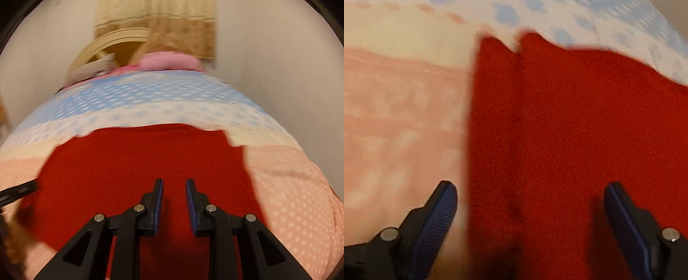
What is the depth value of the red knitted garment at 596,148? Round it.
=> ~16 centimeters
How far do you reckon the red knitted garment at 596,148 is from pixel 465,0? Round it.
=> ~20 centimeters
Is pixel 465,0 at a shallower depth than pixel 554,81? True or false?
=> false
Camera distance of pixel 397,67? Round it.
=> ~16 centimeters
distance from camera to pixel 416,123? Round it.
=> ~14 centimeters
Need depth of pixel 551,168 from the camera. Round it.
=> ~14 centimeters
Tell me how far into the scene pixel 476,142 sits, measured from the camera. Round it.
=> ~14 centimeters
